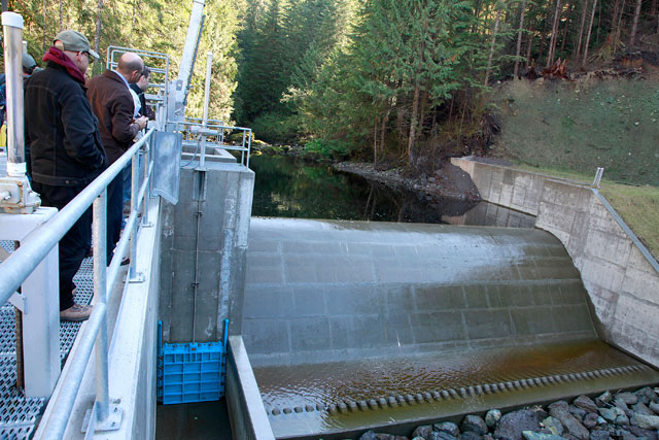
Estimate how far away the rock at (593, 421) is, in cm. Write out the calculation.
Endpoints: (587, 428), (601, 416)
Physical span ≈ 30.1 cm
Span in the image = sqrt((601 - 587)^2 + (428 - 416)^2) = 18 px
Focal length ≈ 480 px
Depth = focal length * physical span / span in the image = 480 * 30.1 / 18 = 802.7 cm
